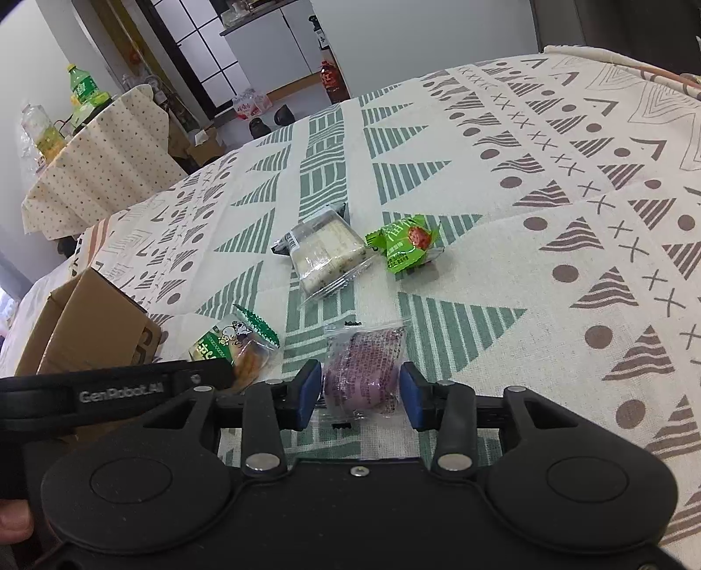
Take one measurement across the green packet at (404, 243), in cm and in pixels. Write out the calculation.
Physical size ~ 3.7 cm
Opposite edges: (384, 254), (437, 228)
Size in the image = sqrt((437 - 384)**2 + (254 - 228)**2) = 59 px
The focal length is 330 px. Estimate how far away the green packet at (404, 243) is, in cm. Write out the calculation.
Depth = focal length * physical size / size in the image = 330 * 3.7 / 59 = 20.7 cm
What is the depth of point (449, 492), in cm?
4.8
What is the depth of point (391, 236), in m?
0.20
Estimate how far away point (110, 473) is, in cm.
4.1
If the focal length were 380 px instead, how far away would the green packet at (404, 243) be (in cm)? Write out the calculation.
Depth = focal length * physical size / size in the image = 380 * 3.7 / 59 = 23.8 cm
